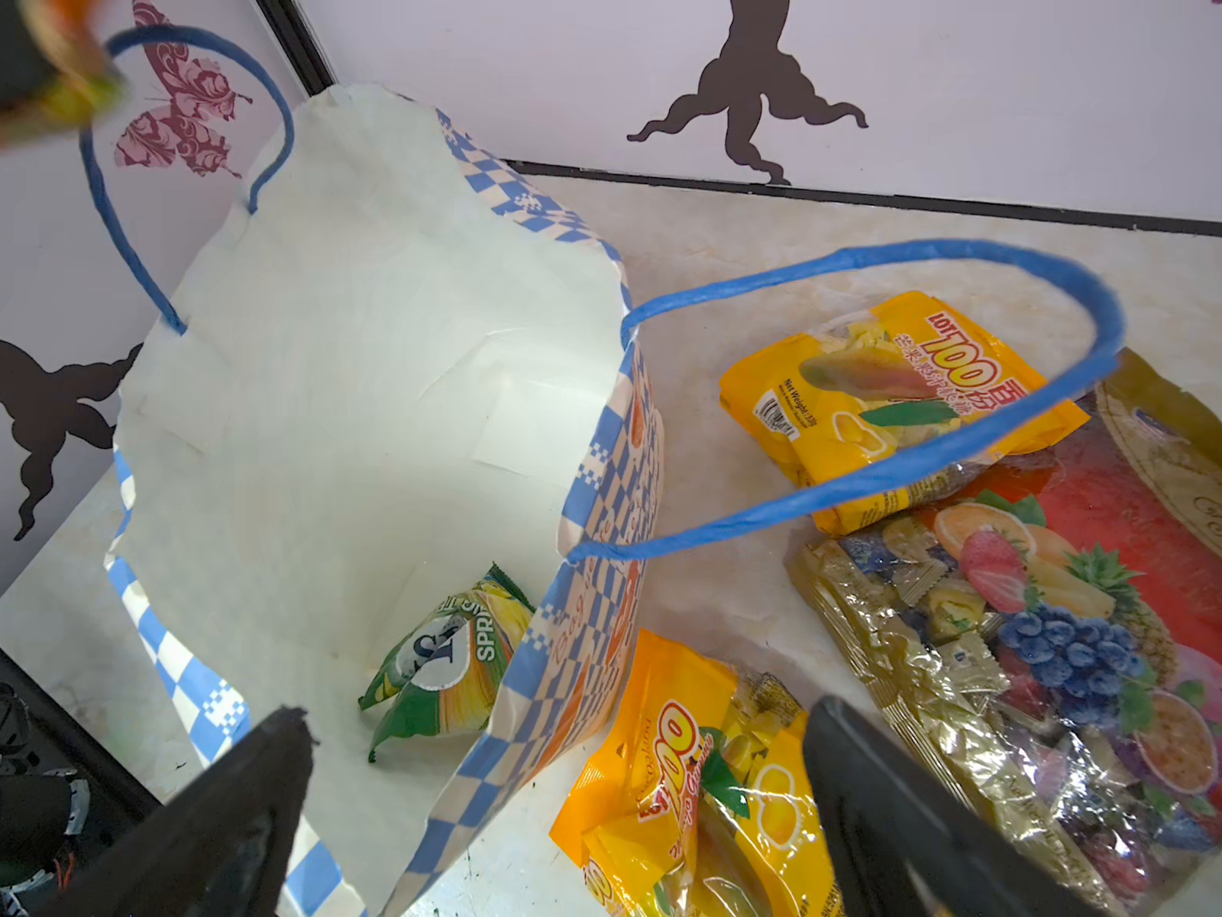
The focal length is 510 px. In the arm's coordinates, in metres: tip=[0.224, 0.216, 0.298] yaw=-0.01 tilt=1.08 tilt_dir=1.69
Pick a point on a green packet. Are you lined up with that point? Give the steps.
Green packet: at (441, 673)
Where the gripper would land if it went straight down: (652, 783)
Gap right in the image ≈ -0.103 m
Gap up in the image ≈ 0.047 m
Image right, in the arm's axes = (cos(yaw), sin(yaw)) = (cos(-0.01), sin(-0.01)) = (1.000, -0.010)
Image up, in the arm's axes = (-sin(yaw), cos(yaw)) = (0.010, 1.000)
Move = gap right × image right + gap up × image up = -0.103 × (1.000, -0.010) + 0.047 × (0.010, 1.000) = (-0.103, 0.048) m
Goal = tip + move = (0.224, 0.216) + (-0.103, 0.048) = (0.121, 0.264) m
Distance to move = √((-0.103)² + 0.048²) = 0.114 m
Lined up (within 0.02 m)? 0.114 ≥ 0.02, so no
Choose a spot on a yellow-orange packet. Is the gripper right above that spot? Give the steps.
Yellow-orange packet: at (686, 826)
Where the gripper would land if it went straight down: (652, 783)
Gap right in the image ≈ 0.016 m
Gap up in the image ≈ -0.018 m
Image right, in the arm's axes = (cos(yaw), sin(yaw)) = (cos(-0.01), sin(-0.01)) = (1.000, -0.010)
Image up, in the arm's axes = (-sin(yaw), cos(yaw)) = (0.010, 1.000)
Move = gap right × image right + gap up × image up = 0.016 × (1.000, -0.010) + (-0.018) × (0.010, 1.000) = (0.016, -0.018) m
Goal = tip + move = (0.224, 0.216) + (0.016, -0.018) = (0.240, 0.198) m
Distance to move = √(0.016² + (-0.018)²) = 0.024 m
Lined up (within 0.02 m)? 0.024 ≥ 0.02, so no
